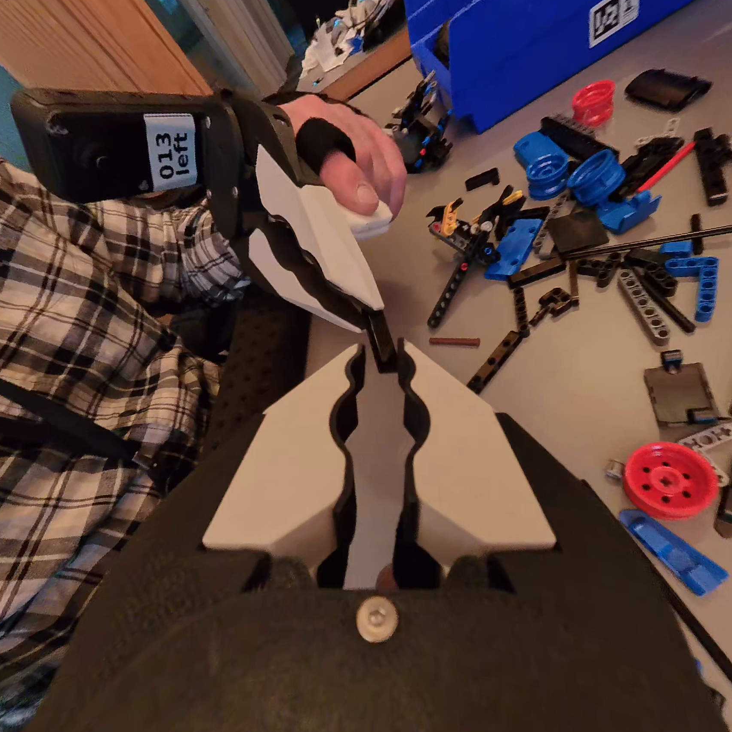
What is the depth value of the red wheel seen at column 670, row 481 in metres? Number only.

0.147

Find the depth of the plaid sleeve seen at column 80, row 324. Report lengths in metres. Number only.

0.299

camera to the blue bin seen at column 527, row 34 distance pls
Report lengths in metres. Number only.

0.317

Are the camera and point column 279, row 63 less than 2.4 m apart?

no

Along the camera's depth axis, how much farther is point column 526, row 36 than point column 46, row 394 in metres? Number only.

0.054

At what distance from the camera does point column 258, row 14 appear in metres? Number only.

4.648

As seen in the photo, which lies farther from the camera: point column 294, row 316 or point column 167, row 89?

point column 167, row 89

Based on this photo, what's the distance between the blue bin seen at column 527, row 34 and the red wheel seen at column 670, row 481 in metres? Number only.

0.386

